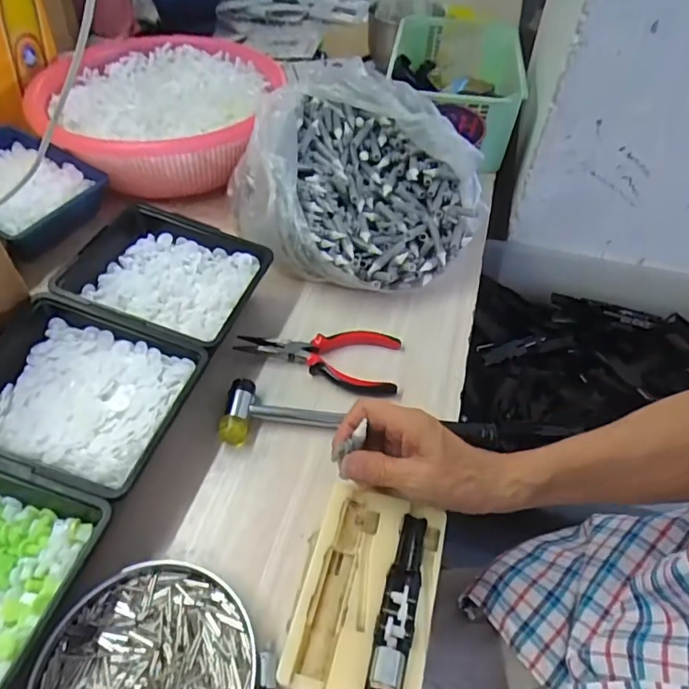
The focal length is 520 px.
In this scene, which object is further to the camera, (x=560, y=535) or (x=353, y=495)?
(x=560, y=535)

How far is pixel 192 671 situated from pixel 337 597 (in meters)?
0.103

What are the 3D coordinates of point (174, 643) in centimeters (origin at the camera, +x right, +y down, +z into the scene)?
(-11.2, 19.7, 34.1)

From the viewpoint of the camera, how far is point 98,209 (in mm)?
617

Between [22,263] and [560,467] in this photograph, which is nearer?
[560,467]

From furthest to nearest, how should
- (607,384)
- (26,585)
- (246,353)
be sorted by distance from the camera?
1. (607,384)
2. (246,353)
3. (26,585)

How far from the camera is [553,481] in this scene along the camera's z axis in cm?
37.9

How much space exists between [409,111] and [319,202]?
15.6cm

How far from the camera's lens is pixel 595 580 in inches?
17.08

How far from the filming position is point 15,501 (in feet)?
1.229

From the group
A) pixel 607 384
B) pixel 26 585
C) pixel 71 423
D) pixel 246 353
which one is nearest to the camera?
pixel 26 585

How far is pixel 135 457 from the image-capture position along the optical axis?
0.393 meters

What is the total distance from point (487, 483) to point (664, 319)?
1.770 feet

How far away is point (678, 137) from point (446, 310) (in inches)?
13.41

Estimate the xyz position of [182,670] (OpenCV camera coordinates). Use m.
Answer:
(-0.103, 0.208, 0.330)

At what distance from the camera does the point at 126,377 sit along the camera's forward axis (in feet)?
1.428

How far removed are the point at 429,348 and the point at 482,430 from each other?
0.111 metres

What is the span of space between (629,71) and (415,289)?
32.8cm

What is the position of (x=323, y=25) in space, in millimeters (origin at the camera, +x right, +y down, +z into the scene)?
(-49, -745, 1207)

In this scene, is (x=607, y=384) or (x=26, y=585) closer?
(x=26, y=585)

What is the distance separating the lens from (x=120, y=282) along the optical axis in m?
0.509

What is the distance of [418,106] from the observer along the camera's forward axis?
1.932 feet

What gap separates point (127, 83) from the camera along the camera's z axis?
2.442 ft
